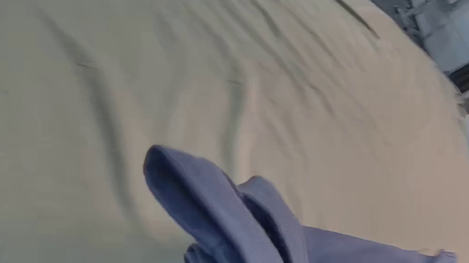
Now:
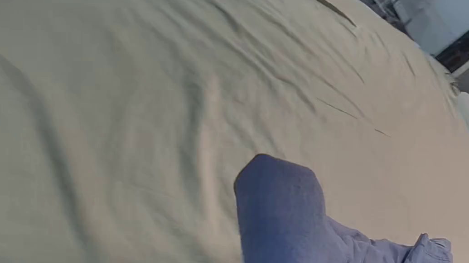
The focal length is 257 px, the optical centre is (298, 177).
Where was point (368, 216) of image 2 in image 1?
[368, 218]
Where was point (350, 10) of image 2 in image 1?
[375, 22]
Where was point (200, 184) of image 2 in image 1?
[237, 171]
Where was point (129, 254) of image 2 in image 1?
[171, 223]
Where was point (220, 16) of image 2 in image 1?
[261, 19]
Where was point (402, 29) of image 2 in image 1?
[421, 43]
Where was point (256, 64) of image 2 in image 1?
[290, 70]
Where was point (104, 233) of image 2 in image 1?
[151, 203]
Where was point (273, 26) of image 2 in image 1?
[307, 34]
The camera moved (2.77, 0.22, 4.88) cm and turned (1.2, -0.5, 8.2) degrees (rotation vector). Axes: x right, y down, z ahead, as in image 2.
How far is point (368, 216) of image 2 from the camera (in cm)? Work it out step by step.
Same point in image 1: (368, 218)
Lens distortion: small
Corrected for the turn = (368, 218) rotated by (-1.2, 0.5, -8.2) degrees = (376, 213)
Parallax in x = 376 - 368 = 8 px, too small to triangulate
Estimated depth: about 34.8 cm
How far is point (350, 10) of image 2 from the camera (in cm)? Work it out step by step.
Same point in image 1: (375, 22)
Lens distortion: too large to triangulate
Estimated depth: about 72.9 cm
